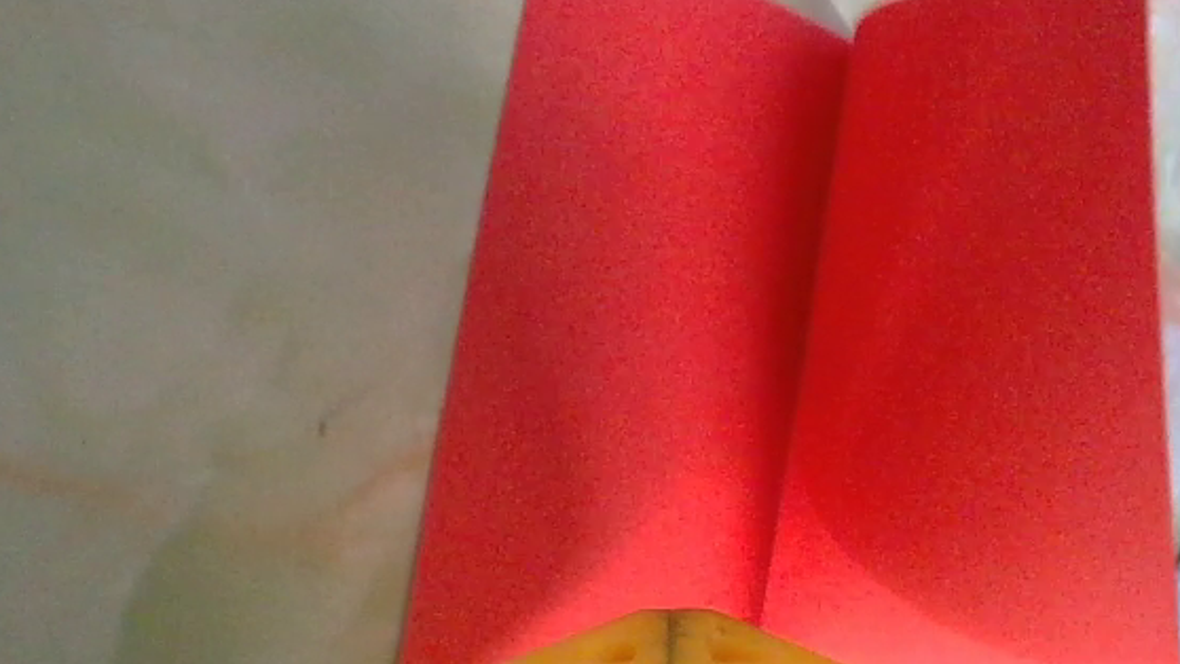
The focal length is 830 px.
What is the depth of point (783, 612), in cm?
11.7
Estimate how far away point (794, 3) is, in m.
0.09
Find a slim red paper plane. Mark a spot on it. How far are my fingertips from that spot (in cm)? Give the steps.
Where the fingertips would meet: at (671, 601), depth: about 9.5 cm
Slim red paper plane: at (804, 369), depth: about 11.2 cm
Ahead = object depth - fingertip depth = 11.2 - 9.5 = 1.7 cm
Right of the fingertips: about 1.8 cm
Down from the fingertips: about -2.6 cm
Total distance = sqrt(ahead^2 + right^2 + down^2) = sqrt(1.7^2 + 1.8^2 + (-2.6)^2) = 3.6 cm
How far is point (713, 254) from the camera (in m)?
0.10
